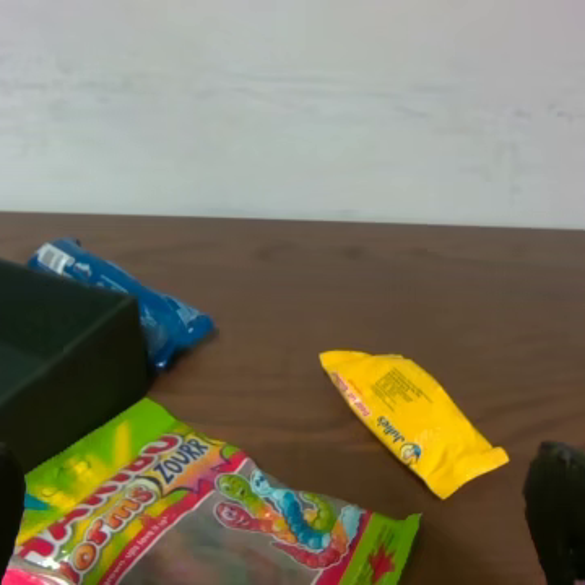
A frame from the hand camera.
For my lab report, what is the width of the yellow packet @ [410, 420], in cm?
5.1cm
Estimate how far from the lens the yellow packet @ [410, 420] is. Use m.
0.311m
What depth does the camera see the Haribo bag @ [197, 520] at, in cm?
24.6cm
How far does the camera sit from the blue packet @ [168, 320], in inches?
15.1in
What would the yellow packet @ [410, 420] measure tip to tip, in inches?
4.5in
